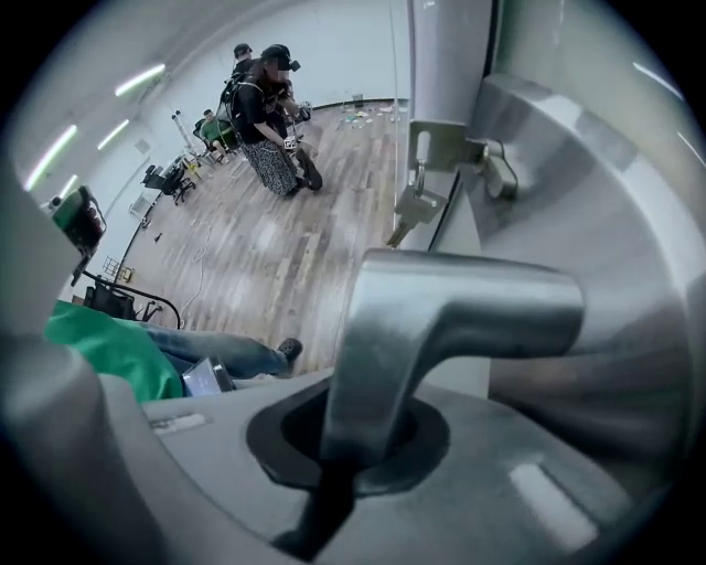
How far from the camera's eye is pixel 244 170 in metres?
2.128

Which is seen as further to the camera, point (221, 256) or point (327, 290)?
point (221, 256)

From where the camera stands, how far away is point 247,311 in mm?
1166

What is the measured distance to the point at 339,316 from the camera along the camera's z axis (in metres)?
1.052

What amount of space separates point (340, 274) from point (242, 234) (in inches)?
47.96

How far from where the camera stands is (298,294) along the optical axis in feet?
3.794

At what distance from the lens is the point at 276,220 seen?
4.865ft

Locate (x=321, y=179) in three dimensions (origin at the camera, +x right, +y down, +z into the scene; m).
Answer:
(-0.349, -1.030, 1.503)

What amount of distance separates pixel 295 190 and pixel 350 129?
1532mm

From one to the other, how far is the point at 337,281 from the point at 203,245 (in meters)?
1.863

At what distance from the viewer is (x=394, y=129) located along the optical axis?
1.856 m

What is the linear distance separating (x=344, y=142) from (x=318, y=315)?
88.44 inches

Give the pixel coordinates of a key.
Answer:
[410, 209]

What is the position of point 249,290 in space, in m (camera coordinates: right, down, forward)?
(-0.875, 0.073, 1.235)

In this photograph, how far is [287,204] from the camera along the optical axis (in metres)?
1.539

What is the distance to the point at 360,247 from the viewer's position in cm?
121.5

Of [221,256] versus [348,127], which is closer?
[221,256]
